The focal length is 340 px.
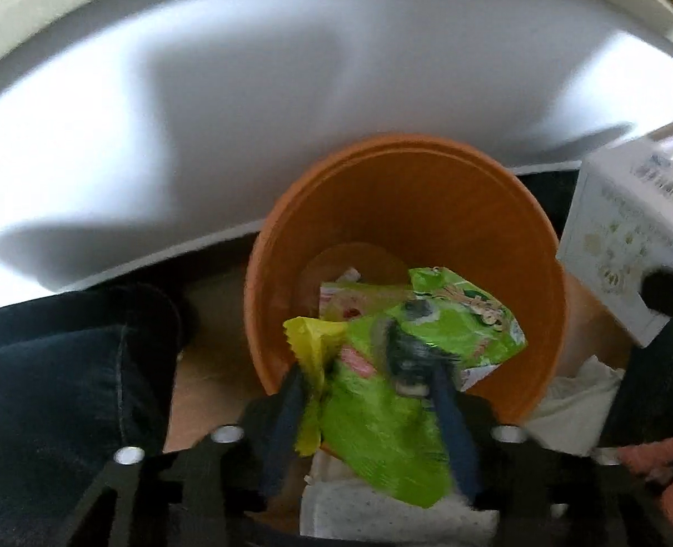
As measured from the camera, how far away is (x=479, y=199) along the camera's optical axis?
0.891ft

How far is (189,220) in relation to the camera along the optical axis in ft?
0.983

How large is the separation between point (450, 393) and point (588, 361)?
32.5 cm

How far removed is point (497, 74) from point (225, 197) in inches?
9.20

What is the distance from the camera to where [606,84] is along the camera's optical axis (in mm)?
192

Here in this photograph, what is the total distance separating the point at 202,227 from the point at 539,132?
371 millimetres

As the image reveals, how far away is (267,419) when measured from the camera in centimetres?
8.5

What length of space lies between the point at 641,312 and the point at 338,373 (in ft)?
0.400

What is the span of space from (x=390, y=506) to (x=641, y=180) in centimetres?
23.6

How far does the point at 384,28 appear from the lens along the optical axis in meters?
0.130

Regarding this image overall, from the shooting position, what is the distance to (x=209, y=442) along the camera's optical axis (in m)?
0.072

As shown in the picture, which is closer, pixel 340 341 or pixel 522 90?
pixel 340 341

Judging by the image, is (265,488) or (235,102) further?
(235,102)

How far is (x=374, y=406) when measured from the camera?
0.106 meters

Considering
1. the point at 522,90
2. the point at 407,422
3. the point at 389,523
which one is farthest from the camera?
the point at 522,90

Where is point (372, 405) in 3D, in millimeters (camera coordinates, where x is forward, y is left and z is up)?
(106, -11, -43)

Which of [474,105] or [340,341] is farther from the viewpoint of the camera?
[474,105]

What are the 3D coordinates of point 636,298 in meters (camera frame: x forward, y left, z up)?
(0.093, -0.115, -0.008)

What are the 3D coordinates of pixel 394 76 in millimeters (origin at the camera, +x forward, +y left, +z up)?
(173, -31, 115)

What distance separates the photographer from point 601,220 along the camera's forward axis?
100 millimetres

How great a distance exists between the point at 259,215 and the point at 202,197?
3.67 inches

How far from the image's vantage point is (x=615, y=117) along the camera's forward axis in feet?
0.867

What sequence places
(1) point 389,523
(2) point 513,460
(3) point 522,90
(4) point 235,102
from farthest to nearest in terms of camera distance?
(3) point 522,90
(1) point 389,523
(4) point 235,102
(2) point 513,460
